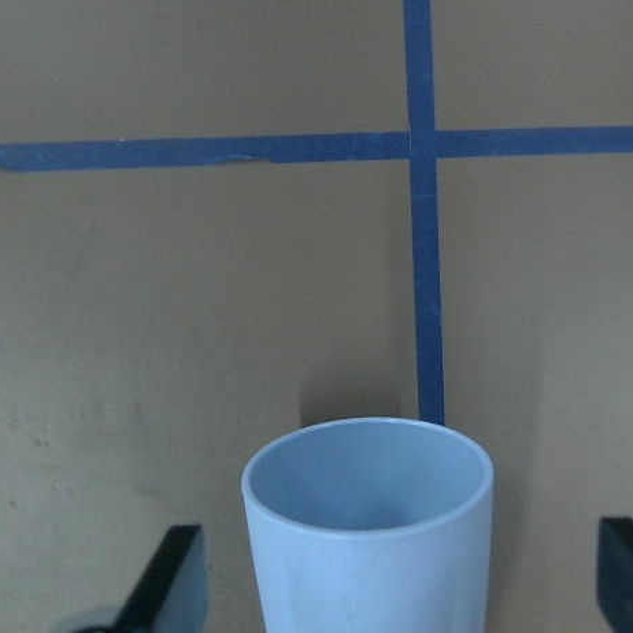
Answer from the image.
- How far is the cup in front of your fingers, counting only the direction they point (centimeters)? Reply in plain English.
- Along the gripper's pointing direction, the cup lies ahead of the fingertips by 7 cm.
